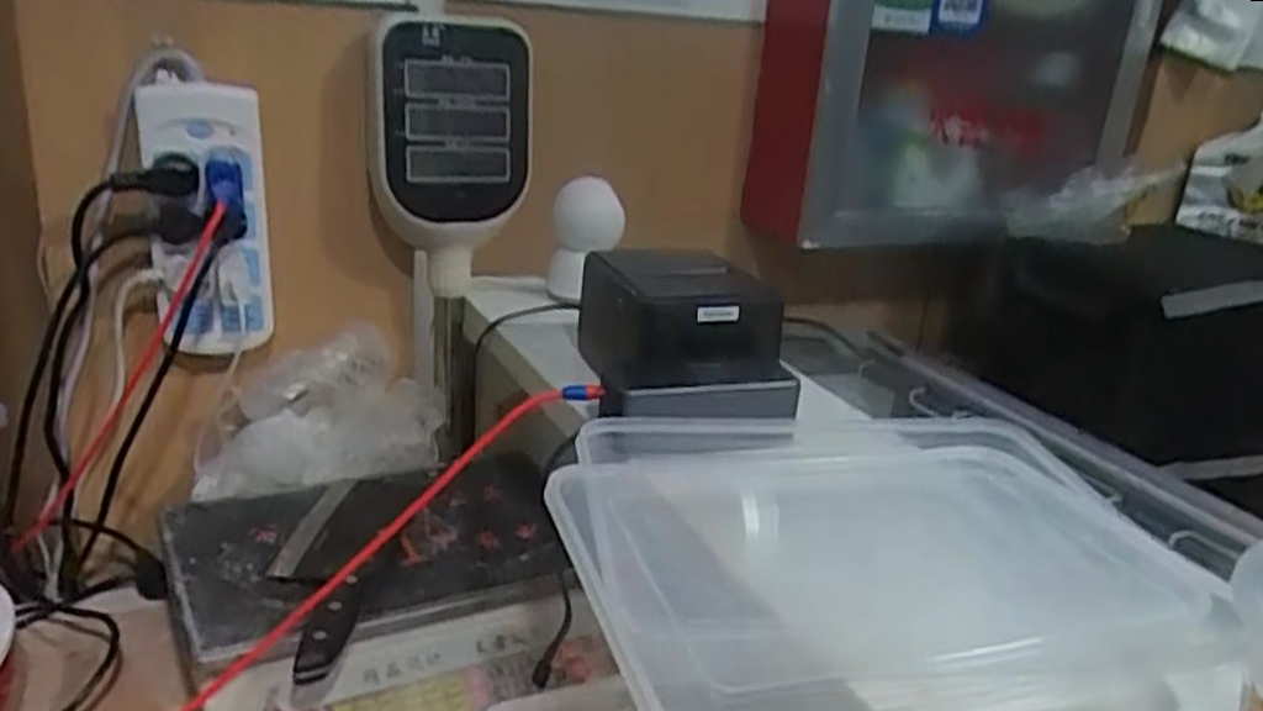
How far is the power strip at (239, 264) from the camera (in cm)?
79.5
